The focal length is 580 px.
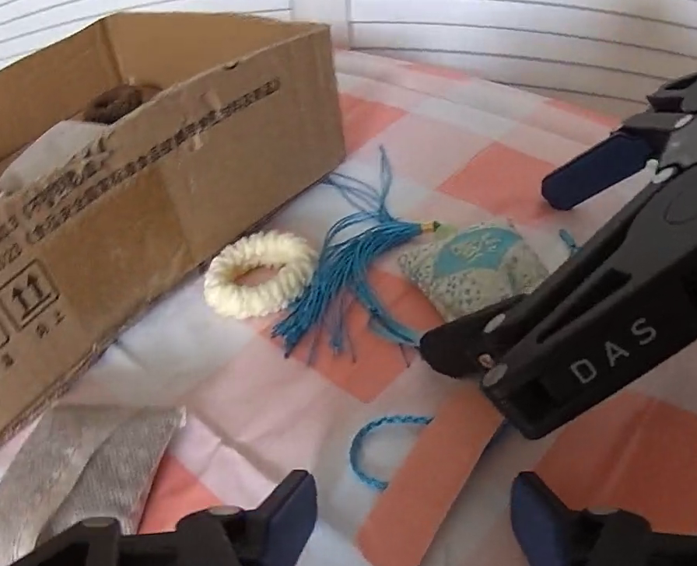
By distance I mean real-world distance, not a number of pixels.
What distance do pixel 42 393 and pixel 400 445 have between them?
14.0cm

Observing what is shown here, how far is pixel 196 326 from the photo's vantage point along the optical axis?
0.744 ft

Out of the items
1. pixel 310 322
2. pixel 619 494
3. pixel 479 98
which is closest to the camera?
pixel 619 494

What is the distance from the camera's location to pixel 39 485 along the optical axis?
0.15 meters

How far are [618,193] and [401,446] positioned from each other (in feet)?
0.55

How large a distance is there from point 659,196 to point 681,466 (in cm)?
8.4

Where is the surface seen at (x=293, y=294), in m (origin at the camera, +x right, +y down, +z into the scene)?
(-0.021, 0.004, 0.224)

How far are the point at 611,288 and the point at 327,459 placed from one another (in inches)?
3.96

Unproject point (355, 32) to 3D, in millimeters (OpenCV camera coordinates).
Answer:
(2, -217, 469)

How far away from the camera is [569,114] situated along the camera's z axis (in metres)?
0.32

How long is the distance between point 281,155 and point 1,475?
17.7 cm

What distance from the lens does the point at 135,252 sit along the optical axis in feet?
0.70

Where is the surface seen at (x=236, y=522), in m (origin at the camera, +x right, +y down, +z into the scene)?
(-0.022, 0.044, 0.101)

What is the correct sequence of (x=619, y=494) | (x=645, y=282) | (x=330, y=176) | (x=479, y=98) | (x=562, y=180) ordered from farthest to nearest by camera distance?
(x=479, y=98)
(x=330, y=176)
(x=562, y=180)
(x=619, y=494)
(x=645, y=282)

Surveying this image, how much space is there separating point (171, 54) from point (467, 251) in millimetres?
263

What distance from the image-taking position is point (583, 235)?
0.23 metres

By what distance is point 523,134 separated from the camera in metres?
0.30

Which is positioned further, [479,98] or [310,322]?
[479,98]

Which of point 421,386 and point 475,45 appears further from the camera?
point 475,45

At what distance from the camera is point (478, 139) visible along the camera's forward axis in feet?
0.99

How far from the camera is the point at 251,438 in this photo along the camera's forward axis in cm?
18.4

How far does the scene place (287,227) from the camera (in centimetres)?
26.6

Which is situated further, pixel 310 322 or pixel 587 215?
pixel 587 215
